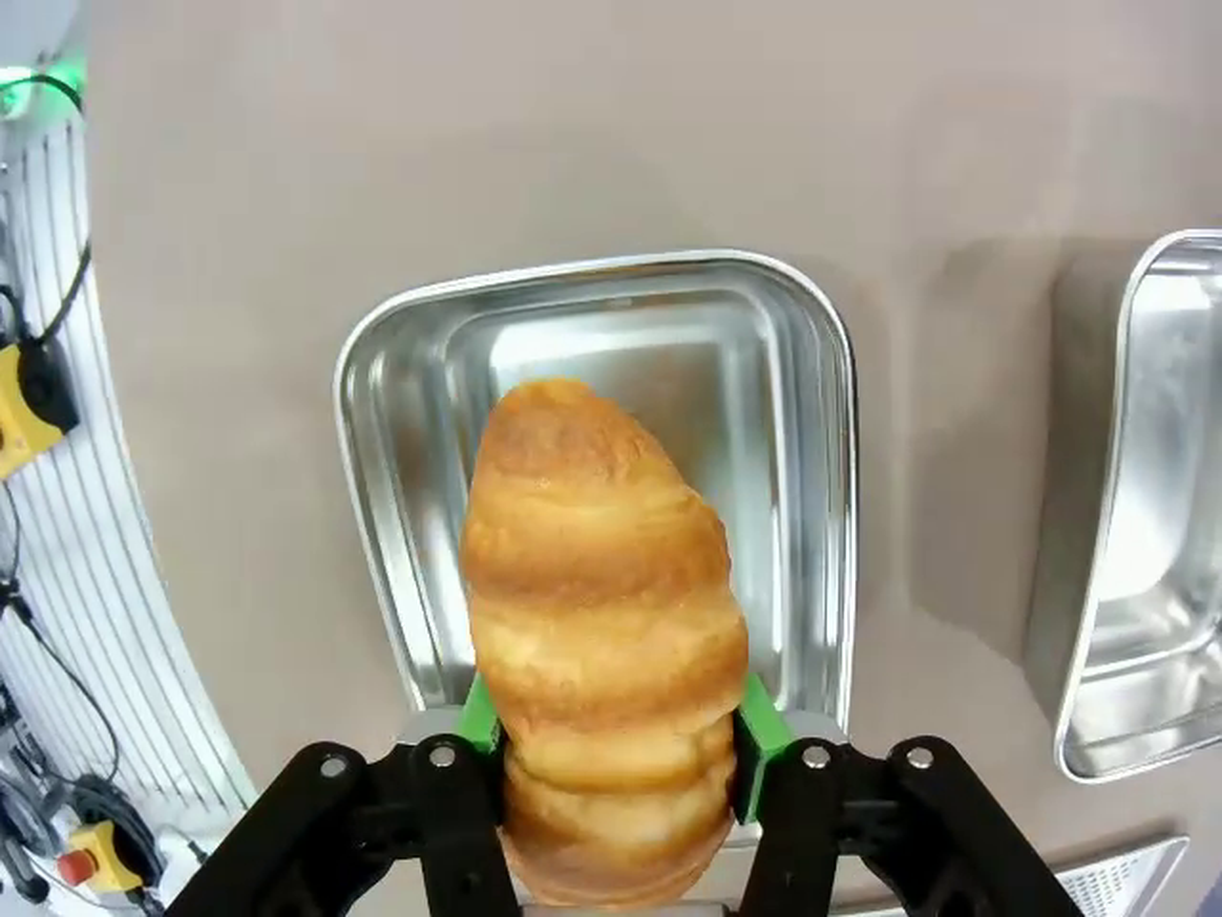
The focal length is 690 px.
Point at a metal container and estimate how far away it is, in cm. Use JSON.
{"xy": [1127, 606], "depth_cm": 22.2}
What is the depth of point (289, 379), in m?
0.228
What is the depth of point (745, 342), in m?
0.200
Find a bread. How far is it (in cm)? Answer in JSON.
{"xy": [608, 631], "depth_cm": 10.2}
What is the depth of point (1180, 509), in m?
0.208
